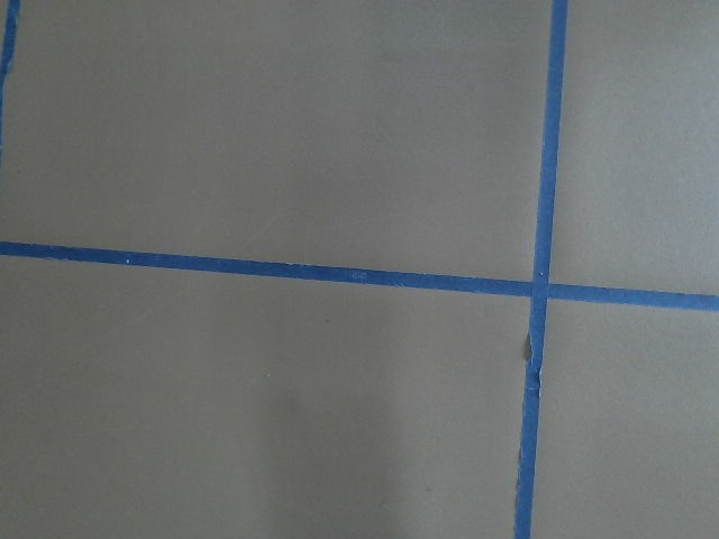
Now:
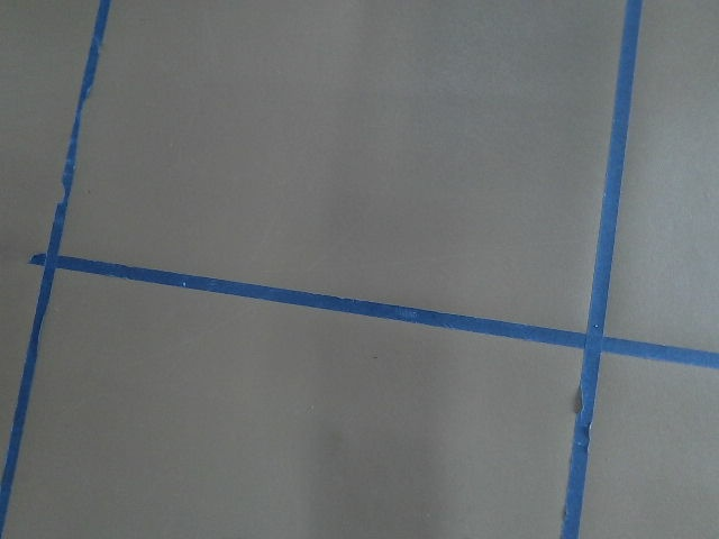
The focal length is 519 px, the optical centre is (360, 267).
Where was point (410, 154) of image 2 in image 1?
[350, 113]
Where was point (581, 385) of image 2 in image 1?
[530, 332]
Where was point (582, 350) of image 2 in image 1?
[529, 298]
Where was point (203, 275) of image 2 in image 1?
[147, 251]
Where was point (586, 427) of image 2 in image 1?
[537, 372]
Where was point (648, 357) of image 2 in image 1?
[592, 300]
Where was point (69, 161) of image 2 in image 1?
out of view
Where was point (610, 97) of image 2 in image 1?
[545, 45]
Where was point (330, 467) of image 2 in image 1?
[290, 433]
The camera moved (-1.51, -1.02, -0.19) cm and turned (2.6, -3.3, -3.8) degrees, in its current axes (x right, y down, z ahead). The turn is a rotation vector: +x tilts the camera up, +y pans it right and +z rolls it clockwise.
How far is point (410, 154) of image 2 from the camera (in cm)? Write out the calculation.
Match in image 1: (350, 113)
Lens distortion: small
Corrected for the turn = (350, 113) rotated by (-2.6, 3.3, 3.8) degrees = (389, 139)
Shift in x = 389 − 410 = -21 px
Pixels from centre = 389 − 360 = 29 px
Depth = (focal length × move right − pixels from centre × move ahead) ÷ shift = (519 × (-1.51) − 29 × (-0.19)) ÷ (-21) = (-783.69 − (-5.51)) ÷ (-21) = -778.18 ÷ (-21) = 37.1 cm
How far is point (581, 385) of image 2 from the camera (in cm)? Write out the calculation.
Match in image 1: (530, 332)
Lens distortion: small
Corrected for the turn = (530, 332) rotated by (-2.6, 3.3, 3.8) degrees = (559, 370)
Shift in x = 559 − 581 = -22 px
Pixels from centre = 559 − 360 = 199 px
Depth = (focal length × move right − pixels from centre × move ahead) ÷ shift = (519 × (-1.51) − 199 × (-0.19)) ÷ (-22) = (-783.69 − (-37.81)) ÷ (-22) = -745.88 ÷ (-22) = 33.9 cm
